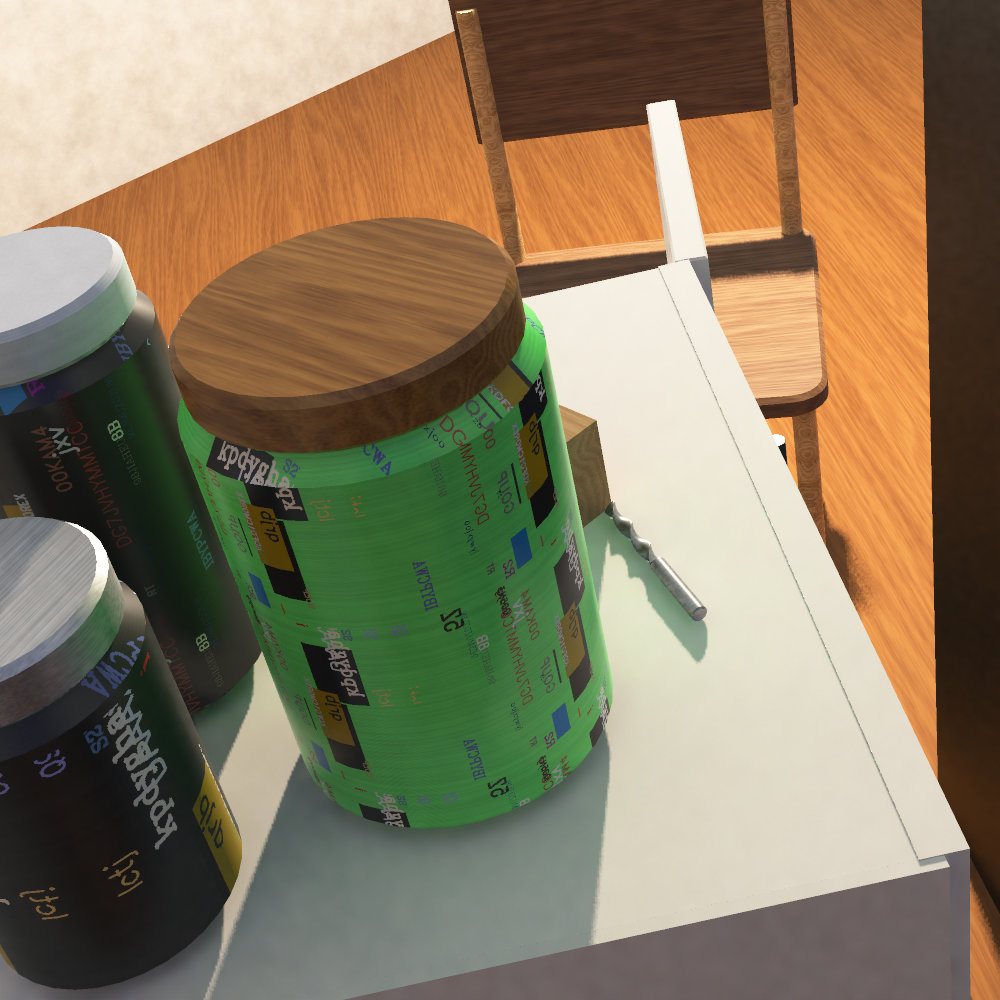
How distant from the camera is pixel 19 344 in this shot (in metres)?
0.374

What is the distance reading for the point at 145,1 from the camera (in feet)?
12.002

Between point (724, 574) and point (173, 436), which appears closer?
point (173, 436)

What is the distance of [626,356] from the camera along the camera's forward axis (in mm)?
568

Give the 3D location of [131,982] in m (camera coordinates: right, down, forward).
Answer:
(-0.092, 0.120, 0.382)

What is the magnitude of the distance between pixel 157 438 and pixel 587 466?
0.463 feet

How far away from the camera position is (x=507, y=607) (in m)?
0.361

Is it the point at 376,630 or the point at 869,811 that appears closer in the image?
the point at 376,630

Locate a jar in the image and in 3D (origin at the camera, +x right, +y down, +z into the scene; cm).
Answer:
(399,515), at (-2.2, 0.3, 33.5)

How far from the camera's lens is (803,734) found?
0.406m

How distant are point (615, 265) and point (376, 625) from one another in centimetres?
177.0

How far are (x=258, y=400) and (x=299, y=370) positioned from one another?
12mm

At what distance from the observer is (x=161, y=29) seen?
3.710 m

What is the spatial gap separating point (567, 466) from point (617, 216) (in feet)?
9.438

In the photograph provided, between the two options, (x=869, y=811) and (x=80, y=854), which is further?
(x=869, y=811)

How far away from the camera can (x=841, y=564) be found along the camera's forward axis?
86.90 inches

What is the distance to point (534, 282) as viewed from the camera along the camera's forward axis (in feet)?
6.833

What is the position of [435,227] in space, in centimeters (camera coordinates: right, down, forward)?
(-1.6, -6.6, 37.2)
